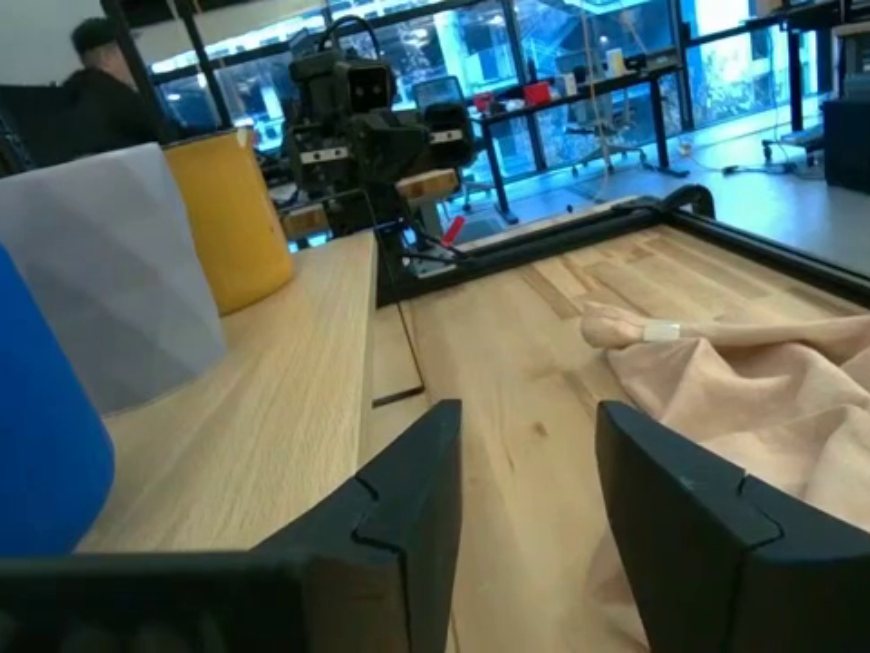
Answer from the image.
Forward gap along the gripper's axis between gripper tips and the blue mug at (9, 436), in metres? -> 0.025 metres.
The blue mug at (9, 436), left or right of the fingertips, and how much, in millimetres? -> 125 millimetres to the left.
